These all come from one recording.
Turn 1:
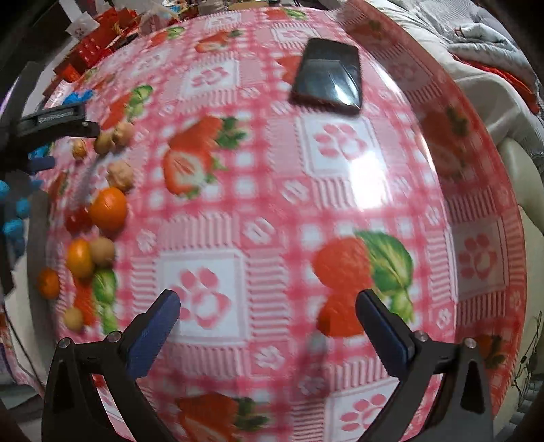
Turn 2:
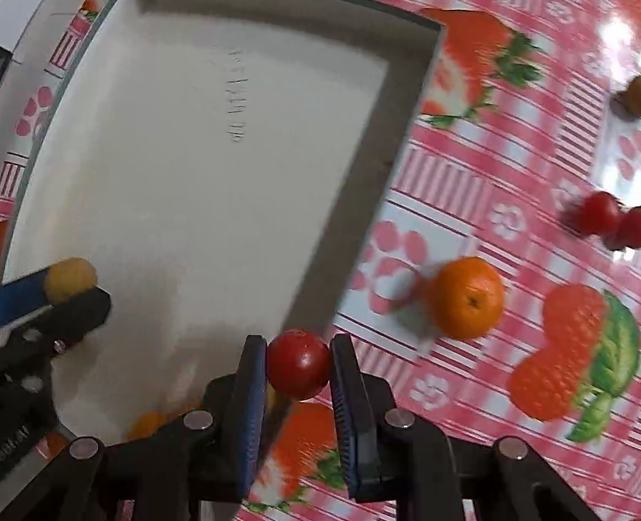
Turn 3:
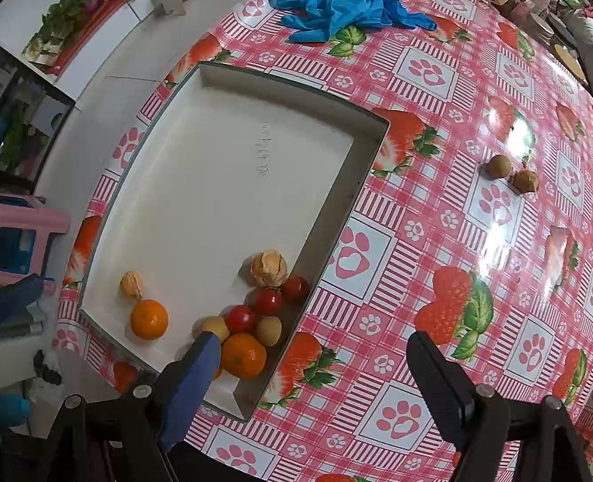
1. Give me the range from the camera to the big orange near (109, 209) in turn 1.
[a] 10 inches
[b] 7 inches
b
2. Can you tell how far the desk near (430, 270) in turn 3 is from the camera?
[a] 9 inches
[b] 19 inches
a
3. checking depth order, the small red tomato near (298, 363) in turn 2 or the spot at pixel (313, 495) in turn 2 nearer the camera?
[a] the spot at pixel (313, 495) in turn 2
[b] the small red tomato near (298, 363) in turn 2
b
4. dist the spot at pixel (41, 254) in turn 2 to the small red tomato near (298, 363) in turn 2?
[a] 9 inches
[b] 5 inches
a
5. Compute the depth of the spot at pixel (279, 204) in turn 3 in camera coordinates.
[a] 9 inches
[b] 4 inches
a
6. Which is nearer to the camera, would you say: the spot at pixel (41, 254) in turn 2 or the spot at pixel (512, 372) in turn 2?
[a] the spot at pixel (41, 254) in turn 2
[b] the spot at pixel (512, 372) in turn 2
b
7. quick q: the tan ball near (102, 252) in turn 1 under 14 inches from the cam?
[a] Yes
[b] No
a
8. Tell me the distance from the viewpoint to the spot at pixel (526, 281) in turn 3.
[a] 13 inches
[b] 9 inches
b
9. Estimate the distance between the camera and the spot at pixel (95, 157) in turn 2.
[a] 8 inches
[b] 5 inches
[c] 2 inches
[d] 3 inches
a
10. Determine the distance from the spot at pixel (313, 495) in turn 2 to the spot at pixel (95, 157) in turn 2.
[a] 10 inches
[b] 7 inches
a
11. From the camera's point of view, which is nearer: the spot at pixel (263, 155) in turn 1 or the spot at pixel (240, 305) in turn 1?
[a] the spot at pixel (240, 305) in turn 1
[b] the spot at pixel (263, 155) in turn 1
a
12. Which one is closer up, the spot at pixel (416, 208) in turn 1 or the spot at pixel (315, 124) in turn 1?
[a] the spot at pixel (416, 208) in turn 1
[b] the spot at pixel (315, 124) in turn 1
a
